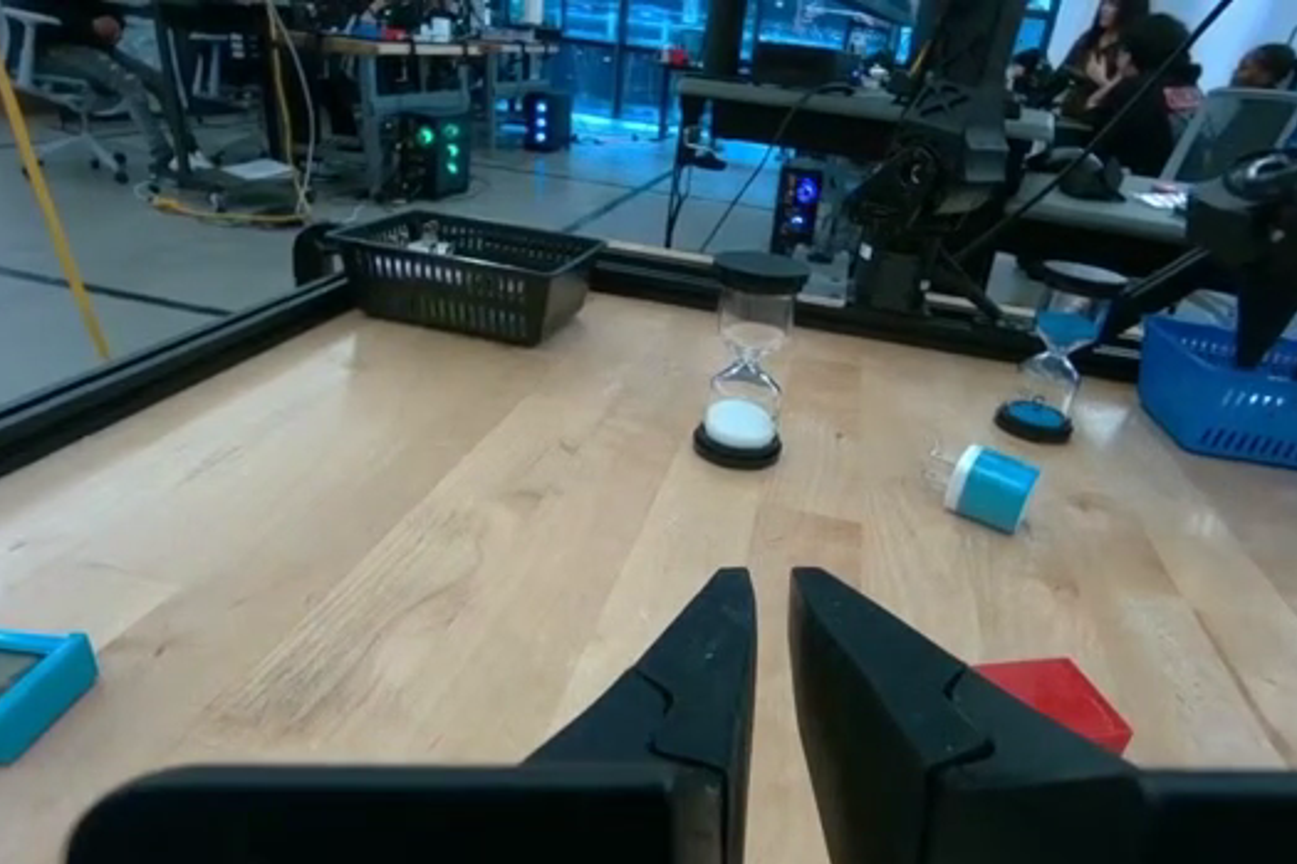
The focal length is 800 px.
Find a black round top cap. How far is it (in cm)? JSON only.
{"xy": [751, 271], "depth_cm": 36.6}
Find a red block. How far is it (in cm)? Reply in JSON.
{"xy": [1048, 684], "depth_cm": 25.8}
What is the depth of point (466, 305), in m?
0.512
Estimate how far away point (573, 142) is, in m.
5.099
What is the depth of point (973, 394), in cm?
53.1
